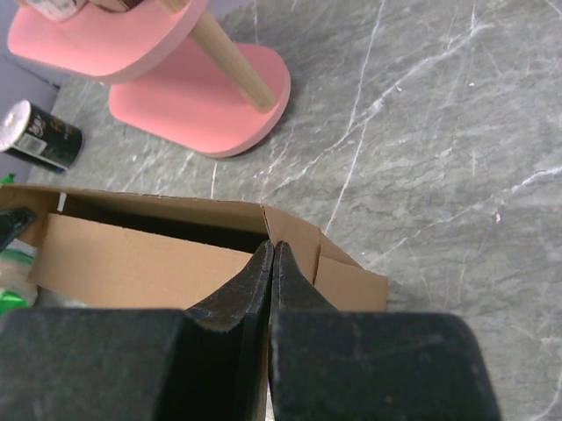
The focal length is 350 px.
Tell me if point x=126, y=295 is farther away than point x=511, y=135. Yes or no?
no
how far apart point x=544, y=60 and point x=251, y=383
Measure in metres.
0.431 m
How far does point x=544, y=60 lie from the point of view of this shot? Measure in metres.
0.347 m
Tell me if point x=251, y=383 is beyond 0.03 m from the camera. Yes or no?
yes
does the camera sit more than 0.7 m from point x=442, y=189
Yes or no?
no
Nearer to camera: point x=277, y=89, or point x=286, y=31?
point x=277, y=89
